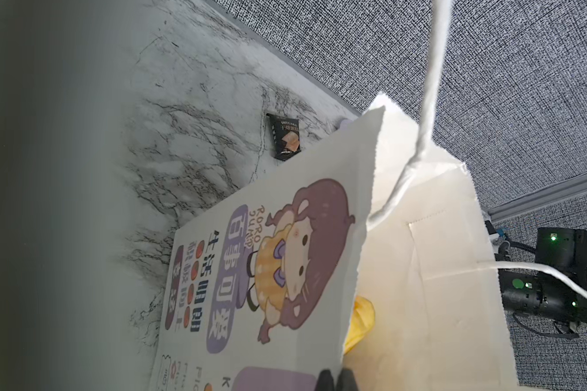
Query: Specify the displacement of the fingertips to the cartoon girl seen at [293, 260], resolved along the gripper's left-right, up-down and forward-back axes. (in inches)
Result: 0.6 inches left, 0.3 inches up and 2.1 inches forward, gripper frame.
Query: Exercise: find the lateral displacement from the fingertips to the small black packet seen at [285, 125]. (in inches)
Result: Something like 2.4 inches left.
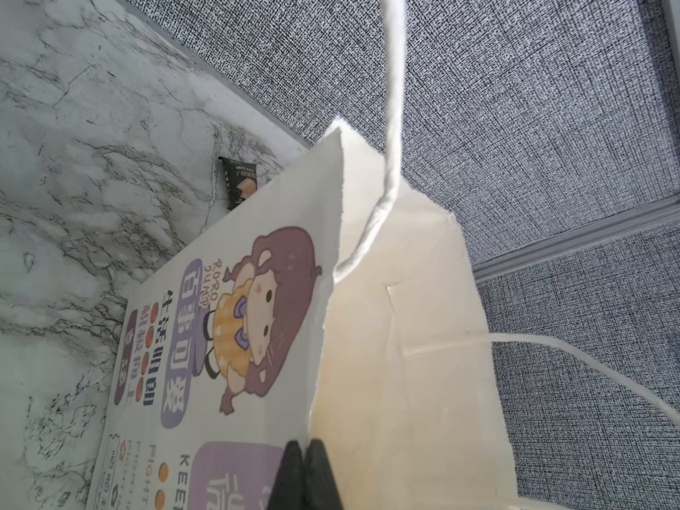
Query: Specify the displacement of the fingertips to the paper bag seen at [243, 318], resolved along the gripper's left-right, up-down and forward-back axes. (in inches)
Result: 0.7 inches left, 0.7 inches up and 1.5 inches forward, gripper frame.
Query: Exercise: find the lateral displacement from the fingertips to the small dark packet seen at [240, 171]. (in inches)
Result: Something like 2.6 inches left.
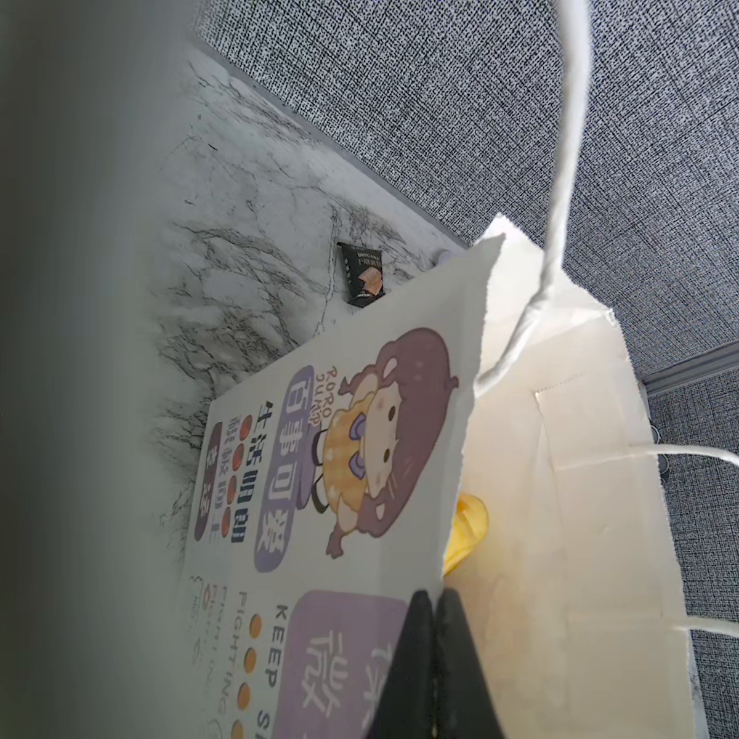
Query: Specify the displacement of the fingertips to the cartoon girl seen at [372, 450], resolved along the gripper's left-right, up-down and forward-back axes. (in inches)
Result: 0.6 inches left, 0.2 inches up and 2.0 inches forward, gripper frame.
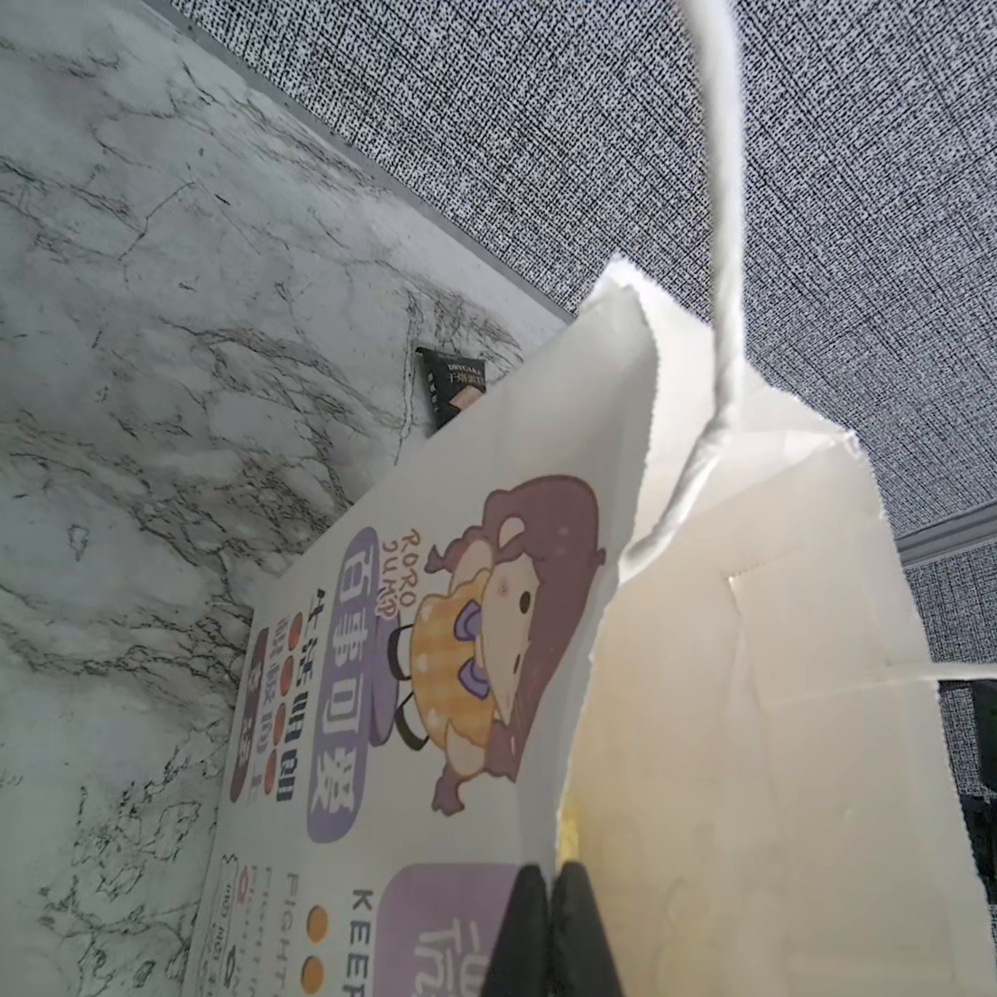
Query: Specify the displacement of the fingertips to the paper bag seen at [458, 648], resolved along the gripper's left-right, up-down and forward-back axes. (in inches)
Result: 0.6 inches left, 0.4 inches up and 2.0 inches forward, gripper frame.
